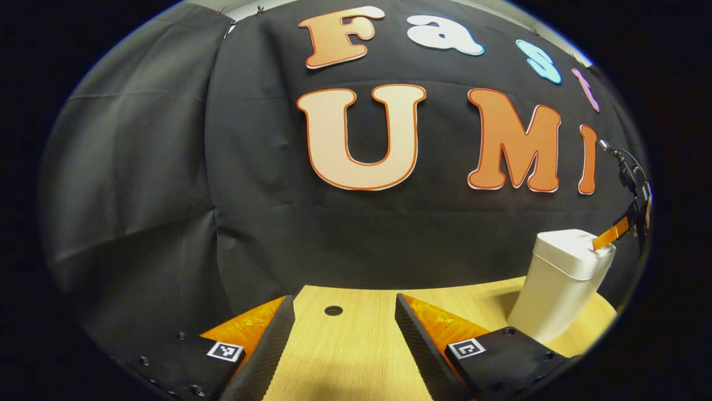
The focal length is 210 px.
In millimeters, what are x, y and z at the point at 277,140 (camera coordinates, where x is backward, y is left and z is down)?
(-499, 206, -184)

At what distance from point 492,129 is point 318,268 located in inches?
27.28

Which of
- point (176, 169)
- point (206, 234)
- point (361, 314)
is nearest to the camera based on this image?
point (176, 169)

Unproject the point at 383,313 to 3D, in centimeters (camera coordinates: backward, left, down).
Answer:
(-54.1, -9.1, 39.1)

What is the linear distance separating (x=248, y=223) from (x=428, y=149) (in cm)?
50.4

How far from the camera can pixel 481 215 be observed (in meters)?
0.503

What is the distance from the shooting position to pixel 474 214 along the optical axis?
0.506 m

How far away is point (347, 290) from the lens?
66.0 cm

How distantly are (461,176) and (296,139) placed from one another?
1.468 feet

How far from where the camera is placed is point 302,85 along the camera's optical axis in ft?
1.488

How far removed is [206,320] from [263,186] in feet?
1.506

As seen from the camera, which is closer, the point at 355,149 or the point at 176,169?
the point at 176,169

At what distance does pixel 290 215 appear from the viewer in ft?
1.852

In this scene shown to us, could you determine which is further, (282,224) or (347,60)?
(282,224)

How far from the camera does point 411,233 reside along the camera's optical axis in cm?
54.7

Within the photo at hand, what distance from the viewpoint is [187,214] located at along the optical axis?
1.144 ft

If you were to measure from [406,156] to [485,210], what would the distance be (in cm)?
28.3

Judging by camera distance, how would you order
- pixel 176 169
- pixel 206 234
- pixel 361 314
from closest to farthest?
pixel 176 169, pixel 206 234, pixel 361 314

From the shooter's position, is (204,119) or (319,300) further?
(319,300)

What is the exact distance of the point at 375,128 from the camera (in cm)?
47.1

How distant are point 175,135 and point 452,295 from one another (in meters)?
0.928

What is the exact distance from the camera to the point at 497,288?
0.553 m

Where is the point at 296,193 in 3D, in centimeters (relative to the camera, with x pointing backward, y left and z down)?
(-55.3, 16.3, -2.2)
